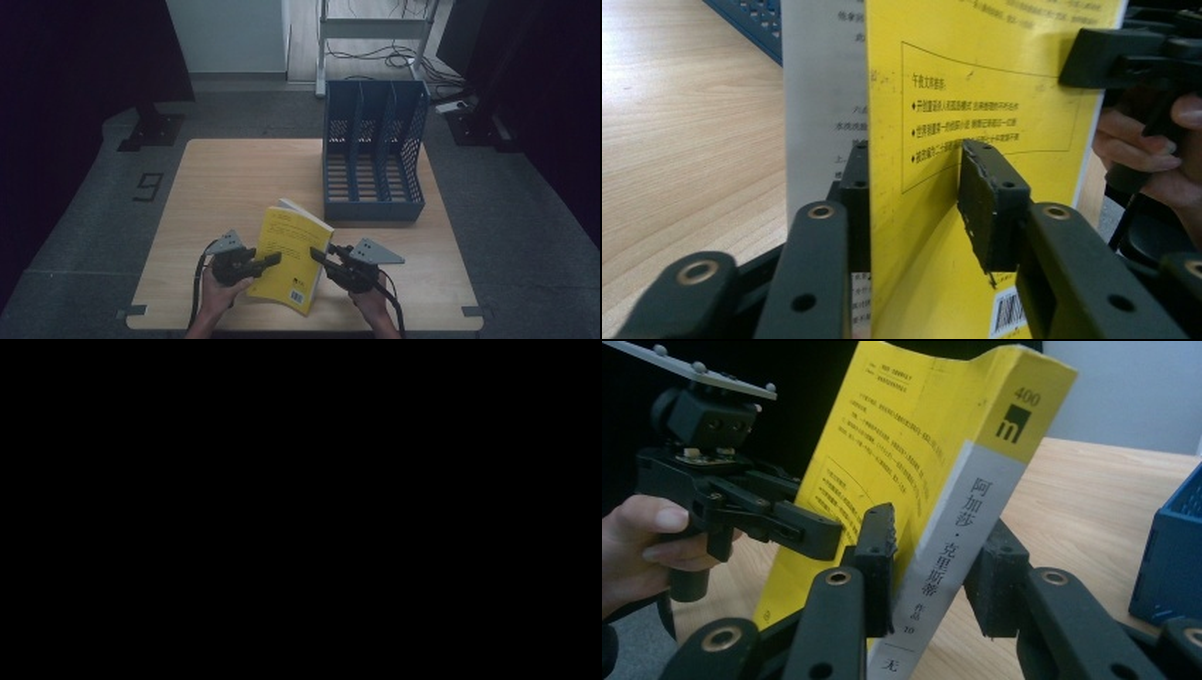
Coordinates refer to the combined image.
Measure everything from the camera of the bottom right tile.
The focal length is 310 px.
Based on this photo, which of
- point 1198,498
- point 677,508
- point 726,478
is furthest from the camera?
point 1198,498

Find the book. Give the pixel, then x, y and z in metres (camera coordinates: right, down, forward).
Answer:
(914, 432), at (0.004, -0.028, 0.110)

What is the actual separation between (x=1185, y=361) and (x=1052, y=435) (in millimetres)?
664

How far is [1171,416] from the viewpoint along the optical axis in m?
1.410

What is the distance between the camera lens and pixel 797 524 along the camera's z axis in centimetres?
16.8

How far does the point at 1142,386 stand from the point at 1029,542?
5.373ft

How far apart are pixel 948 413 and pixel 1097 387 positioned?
75.09 inches

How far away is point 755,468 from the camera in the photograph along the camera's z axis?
0.756 feet

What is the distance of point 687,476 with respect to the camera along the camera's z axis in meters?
0.168

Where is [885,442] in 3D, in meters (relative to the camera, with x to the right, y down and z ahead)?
(-0.007, -0.030, 0.134)

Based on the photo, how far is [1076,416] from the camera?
1.732m

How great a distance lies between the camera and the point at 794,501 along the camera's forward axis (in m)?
0.211

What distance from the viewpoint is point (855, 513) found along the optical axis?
15.9 cm

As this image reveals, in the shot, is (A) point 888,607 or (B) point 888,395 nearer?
(A) point 888,607

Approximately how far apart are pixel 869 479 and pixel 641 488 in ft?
0.459

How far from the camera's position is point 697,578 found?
0.222 meters

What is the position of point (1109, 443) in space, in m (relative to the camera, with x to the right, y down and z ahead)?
(1.126, -0.362, 1.654)

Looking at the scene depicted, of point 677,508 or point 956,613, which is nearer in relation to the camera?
point 677,508
